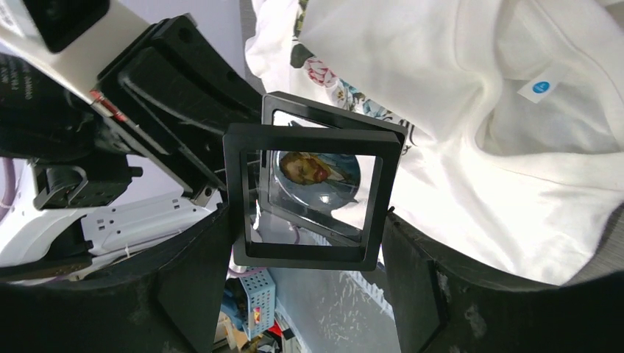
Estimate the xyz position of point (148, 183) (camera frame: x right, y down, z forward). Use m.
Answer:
(-0.400, 0.014, 0.765)

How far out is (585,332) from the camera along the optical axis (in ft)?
0.13

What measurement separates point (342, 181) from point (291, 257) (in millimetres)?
43

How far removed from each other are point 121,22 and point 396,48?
6.42 inches

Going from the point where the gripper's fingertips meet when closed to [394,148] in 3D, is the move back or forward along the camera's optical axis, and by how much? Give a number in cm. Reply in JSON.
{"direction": "back", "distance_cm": 2.6}

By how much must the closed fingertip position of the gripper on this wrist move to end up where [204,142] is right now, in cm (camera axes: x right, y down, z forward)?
(-6.3, -3.8, 4.2)

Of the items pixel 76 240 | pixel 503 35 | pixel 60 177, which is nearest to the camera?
pixel 503 35

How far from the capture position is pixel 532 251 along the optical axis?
0.783 feet

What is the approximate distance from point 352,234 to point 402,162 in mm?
211

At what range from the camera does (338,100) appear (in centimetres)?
41.8

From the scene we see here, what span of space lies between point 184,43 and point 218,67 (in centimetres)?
2.1

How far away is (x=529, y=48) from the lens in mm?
177

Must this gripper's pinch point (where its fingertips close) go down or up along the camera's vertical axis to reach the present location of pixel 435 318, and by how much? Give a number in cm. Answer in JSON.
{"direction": "down", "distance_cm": 1.7}

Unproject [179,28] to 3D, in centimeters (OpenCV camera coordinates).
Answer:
(-7.1, -7.9, 16.7)

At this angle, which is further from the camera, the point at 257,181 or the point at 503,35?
the point at 503,35

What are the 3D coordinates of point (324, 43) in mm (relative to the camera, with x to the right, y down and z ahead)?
(7, -97, 230)

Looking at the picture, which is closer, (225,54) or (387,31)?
(387,31)

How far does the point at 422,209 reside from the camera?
331 millimetres

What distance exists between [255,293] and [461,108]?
2.451ft

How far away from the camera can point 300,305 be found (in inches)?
29.08

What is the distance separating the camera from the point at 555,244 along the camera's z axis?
221 mm

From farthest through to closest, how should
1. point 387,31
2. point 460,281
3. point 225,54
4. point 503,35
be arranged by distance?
point 225,54
point 387,31
point 503,35
point 460,281

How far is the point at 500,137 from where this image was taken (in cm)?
22.3

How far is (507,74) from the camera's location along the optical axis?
0.19 meters

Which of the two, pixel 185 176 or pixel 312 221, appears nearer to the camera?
pixel 312 221

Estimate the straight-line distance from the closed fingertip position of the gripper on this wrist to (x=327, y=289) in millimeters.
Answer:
481

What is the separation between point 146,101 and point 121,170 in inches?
5.47
